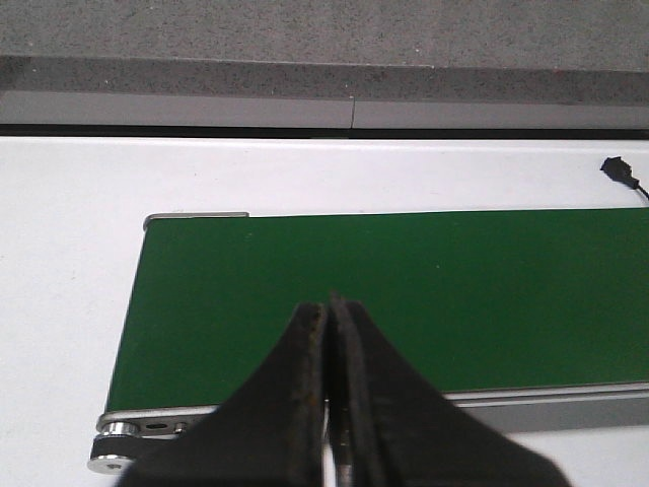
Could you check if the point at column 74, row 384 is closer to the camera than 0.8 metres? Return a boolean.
true
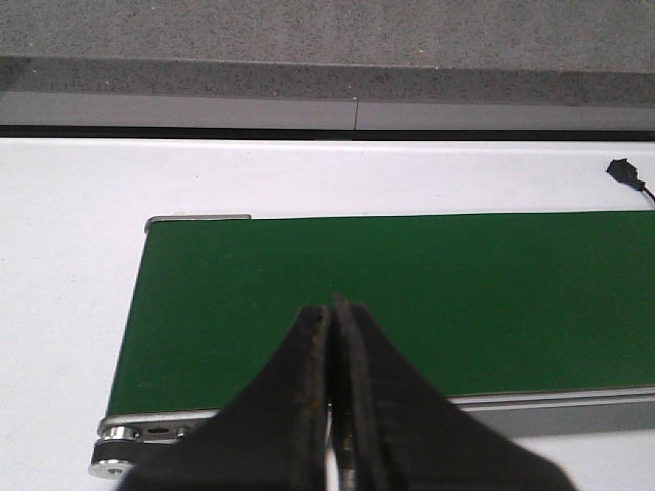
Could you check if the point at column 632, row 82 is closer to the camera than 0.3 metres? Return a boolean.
false
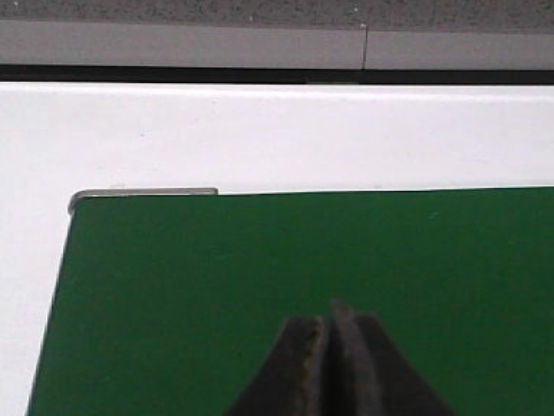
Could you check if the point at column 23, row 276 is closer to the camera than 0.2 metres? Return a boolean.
false
